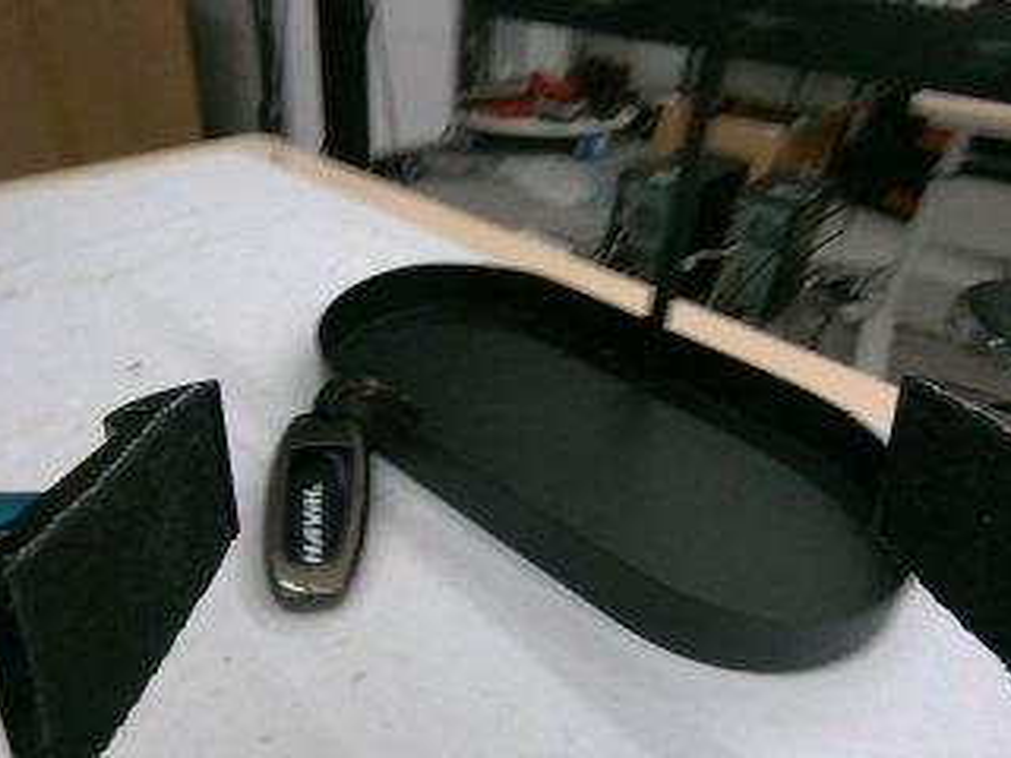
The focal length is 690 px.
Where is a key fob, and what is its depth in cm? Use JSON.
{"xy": [320, 475], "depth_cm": 27.9}
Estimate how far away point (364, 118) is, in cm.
141.8
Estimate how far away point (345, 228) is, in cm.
53.4
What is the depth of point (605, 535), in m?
0.283
